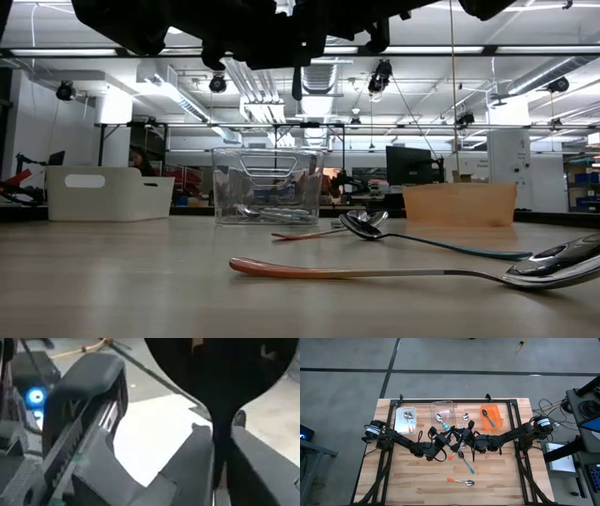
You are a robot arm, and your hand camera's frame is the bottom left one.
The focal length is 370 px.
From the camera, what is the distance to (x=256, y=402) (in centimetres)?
290.0

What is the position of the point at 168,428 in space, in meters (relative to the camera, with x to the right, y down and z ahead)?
(0.035, 0.011, 0.664)

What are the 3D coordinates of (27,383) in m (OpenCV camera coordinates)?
(-0.591, -0.193, 1.876)

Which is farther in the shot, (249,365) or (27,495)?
(27,495)

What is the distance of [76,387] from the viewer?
0.175 meters

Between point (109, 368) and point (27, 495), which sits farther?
point (109, 368)

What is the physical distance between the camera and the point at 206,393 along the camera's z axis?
99 mm

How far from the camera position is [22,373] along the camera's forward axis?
1914 millimetres

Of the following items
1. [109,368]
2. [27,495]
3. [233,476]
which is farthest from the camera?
[109,368]

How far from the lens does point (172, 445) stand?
24.29 inches

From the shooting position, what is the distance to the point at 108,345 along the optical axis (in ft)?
13.823

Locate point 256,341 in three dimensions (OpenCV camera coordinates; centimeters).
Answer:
(2.7, -2.0, 9.1)

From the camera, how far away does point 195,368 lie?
9.7cm

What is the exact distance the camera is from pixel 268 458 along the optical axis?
0.268 feet

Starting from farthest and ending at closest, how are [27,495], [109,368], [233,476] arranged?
1. [109,368]
2. [27,495]
3. [233,476]

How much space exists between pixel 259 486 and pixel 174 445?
0.545 meters

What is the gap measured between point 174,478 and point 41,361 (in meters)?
2.165

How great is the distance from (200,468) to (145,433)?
57.2 centimetres

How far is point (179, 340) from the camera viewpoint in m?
0.095

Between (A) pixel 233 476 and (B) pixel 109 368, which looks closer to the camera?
(A) pixel 233 476

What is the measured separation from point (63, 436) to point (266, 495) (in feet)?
0.365

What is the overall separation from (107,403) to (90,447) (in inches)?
1.37

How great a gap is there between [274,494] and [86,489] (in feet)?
0.302
